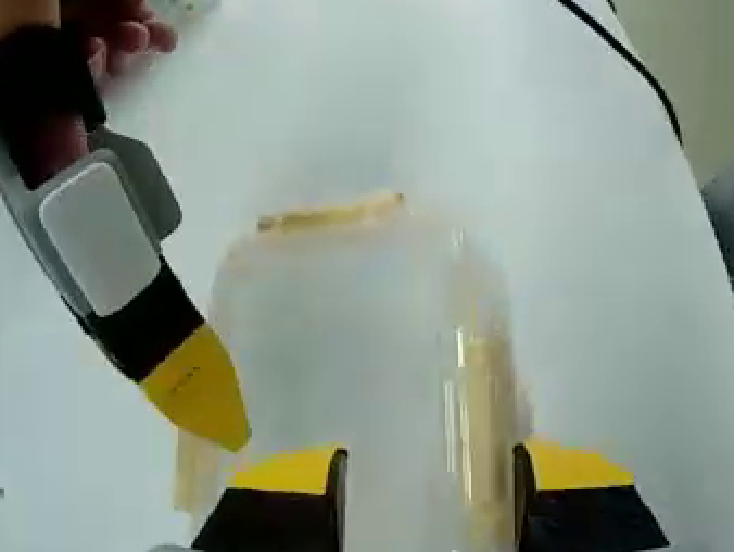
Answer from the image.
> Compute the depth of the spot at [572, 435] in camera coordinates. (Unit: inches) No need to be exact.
About 7 in
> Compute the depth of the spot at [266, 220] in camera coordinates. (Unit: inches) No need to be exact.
About 12 in
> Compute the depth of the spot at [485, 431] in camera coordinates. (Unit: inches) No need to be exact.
About 7 in
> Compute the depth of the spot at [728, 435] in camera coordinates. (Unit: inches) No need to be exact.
About 6 in
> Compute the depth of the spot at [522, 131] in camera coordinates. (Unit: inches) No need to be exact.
About 10 in
